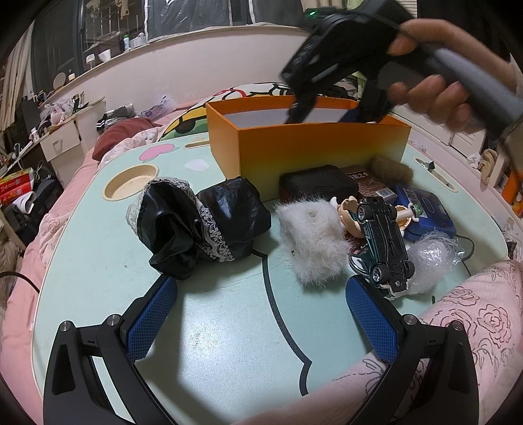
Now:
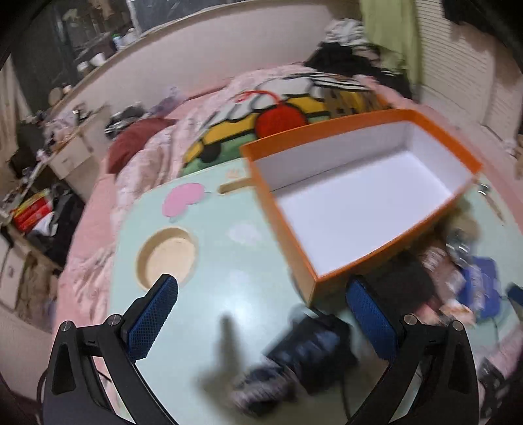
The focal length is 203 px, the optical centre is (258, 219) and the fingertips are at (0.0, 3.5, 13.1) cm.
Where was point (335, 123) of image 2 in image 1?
[288, 98]
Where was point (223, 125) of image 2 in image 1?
[200, 109]
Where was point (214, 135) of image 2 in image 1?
[191, 115]
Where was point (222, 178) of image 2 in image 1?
[190, 141]
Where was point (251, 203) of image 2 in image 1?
[207, 152]
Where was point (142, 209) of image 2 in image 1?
[120, 160]
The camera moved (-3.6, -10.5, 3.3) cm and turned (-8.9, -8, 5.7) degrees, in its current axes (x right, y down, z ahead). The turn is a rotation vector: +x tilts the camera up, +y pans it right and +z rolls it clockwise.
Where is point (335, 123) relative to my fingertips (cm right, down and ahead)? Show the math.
Match in image 1: (288, 98)
Lens distortion: too large to triangulate
Depth by eye ≈ 17.9 cm
Right of the camera ≈ 7.8 cm
Down from the camera ≈ -9.7 cm
From the fingertips = (right, down, depth) - fingertips = (7.8, -9.7, 17.9) - (0.0, 3.5, 13.1) = (7.8, -13.2, 4.8) cm
Between the fingers? no
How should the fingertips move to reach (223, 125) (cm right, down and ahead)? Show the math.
Match in image 1: (200, 109)
Lens distortion: too large to triangulate
Depth by eye ≈ 26.5 cm
Right of the camera ≈ -5.0 cm
Down from the camera ≈ -13.4 cm
From the fingertips = (right, down, depth) - fingertips = (-5.0, -13.4, 26.5) - (0.0, 3.5, 13.1) = (-5.0, -16.9, 13.4) cm
Between the fingers? no
